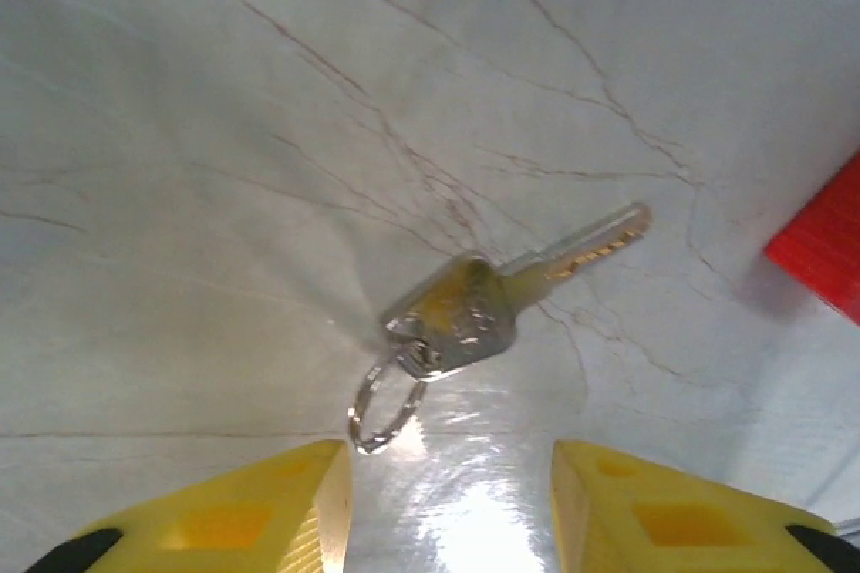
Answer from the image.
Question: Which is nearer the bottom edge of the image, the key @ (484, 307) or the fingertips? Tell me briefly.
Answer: The fingertips are closer to the bottom edge than the key @ (484, 307).

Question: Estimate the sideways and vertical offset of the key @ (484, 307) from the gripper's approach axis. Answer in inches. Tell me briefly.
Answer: Go 0.2 inches right and 0.9 inches up.

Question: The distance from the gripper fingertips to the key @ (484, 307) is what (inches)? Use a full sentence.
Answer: The Euclidean distance from the gripper fingertips to the key @ (484, 307) is 1.1 inches.

